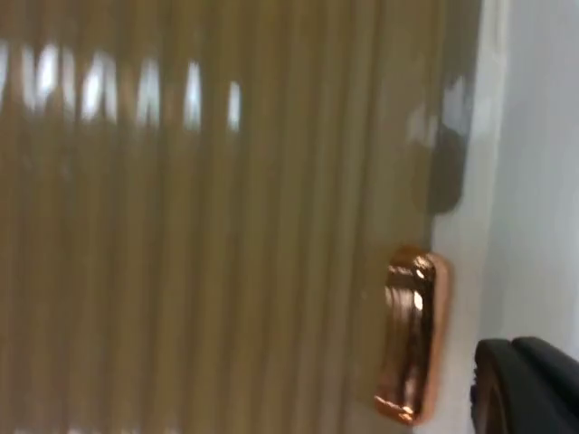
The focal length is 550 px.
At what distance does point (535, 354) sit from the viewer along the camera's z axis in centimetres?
10.7

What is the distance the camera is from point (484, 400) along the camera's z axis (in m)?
0.112

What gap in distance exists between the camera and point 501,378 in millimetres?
99

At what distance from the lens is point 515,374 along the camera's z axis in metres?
0.099

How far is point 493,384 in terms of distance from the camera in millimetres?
103

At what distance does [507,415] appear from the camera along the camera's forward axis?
8.9cm

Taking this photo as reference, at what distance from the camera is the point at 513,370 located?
0.101 meters
